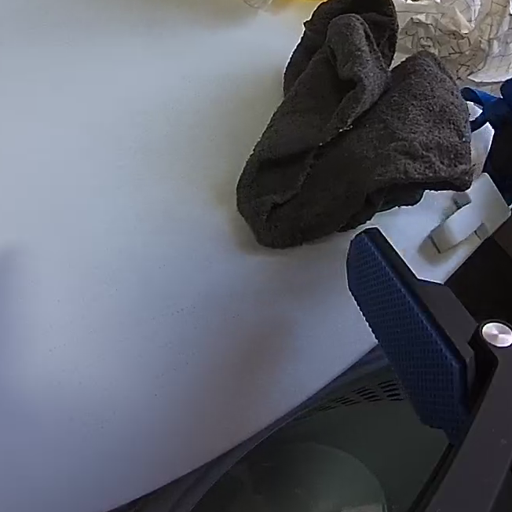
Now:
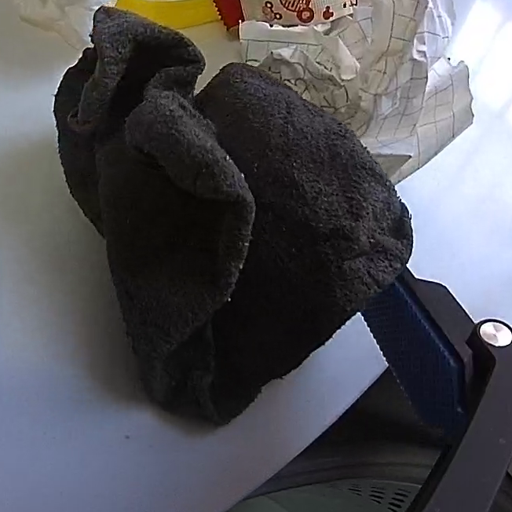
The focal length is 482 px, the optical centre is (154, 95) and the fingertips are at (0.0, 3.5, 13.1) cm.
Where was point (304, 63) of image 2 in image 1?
[435, 23]
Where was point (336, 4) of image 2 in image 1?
out of view
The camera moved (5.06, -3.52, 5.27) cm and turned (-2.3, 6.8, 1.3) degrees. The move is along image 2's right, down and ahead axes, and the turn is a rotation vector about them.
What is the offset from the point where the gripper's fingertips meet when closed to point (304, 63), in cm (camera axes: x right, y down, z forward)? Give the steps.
Same point in image 1: (435, 23)
Lens distortion: too large to triangulate
Estimated depth ≈ 14.2 cm
Right of the camera ≈ 4.6 cm
Down from the camera ≈ -1.0 cm
From the fingertips = (right, down, depth) - fingertips = (4.6, -1.0, 14.2) - (0.0, 3.5, 13.1) = (4.6, -4.5, 1.1) cm
Is that point where the fingertips would close? no
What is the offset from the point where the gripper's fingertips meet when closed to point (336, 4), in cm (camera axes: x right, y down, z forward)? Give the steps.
Same point in image 1: out of view, so can't triangulate
Estimated depth ≈ 16.2 cm
Right of the camera ≈ 6.5 cm
Down from the camera ≈ -3.3 cm
From the fingertips = (right, down, depth) - fingertips = (6.5, -3.3, 16.2) - (0.0, 3.5, 13.1) = (6.5, -6.8, 3.1) cm
Is that point where the fingertips would close? no
